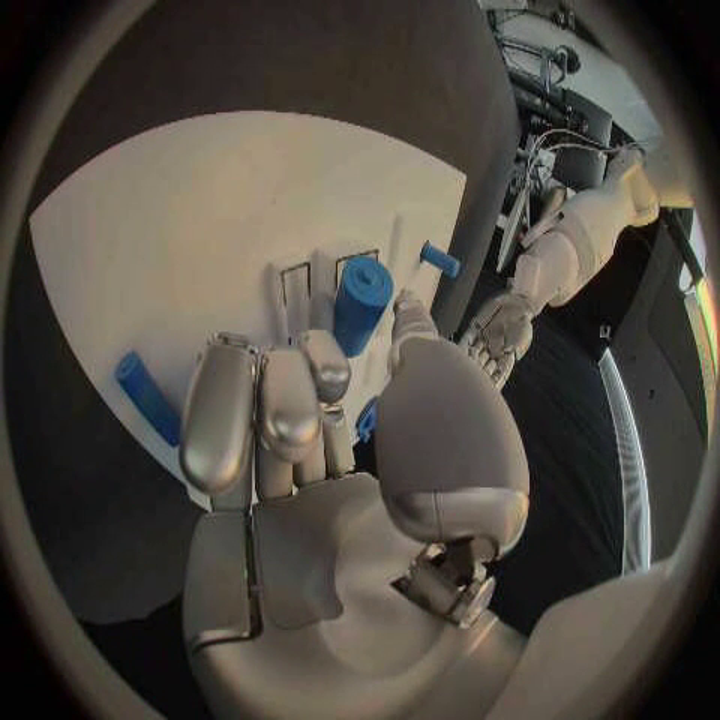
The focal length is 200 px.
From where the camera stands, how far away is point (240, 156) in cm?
6.8

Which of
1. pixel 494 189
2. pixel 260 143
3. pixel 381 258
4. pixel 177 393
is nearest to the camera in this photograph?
pixel 260 143

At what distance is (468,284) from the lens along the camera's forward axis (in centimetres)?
51.3

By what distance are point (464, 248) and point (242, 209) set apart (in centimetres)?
39.6

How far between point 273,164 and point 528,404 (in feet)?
4.913

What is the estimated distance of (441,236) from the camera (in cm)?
24.1

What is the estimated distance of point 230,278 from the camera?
0.305ft

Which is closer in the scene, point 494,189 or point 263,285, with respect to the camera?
point 263,285

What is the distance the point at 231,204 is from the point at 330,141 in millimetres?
65

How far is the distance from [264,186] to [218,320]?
0.063 metres

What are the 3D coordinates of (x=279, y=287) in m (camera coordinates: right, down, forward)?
(-0.043, -0.033, 0.109)

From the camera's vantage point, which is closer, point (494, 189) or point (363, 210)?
point (363, 210)

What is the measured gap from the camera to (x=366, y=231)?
14.7 cm

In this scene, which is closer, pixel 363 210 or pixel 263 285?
pixel 263 285

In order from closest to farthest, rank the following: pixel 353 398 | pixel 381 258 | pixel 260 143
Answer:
pixel 260 143
pixel 381 258
pixel 353 398

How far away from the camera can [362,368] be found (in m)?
0.247

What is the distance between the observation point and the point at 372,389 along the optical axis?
30.8cm

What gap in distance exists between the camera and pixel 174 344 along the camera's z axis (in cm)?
8.2

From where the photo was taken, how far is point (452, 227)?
0.843ft

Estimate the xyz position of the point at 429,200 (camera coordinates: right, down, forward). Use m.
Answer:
(0.080, -0.138, 0.186)

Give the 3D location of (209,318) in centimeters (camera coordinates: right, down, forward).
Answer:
(-8.0, -1.8, 9.3)

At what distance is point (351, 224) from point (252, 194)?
0.073m

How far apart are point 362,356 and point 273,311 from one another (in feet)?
0.413
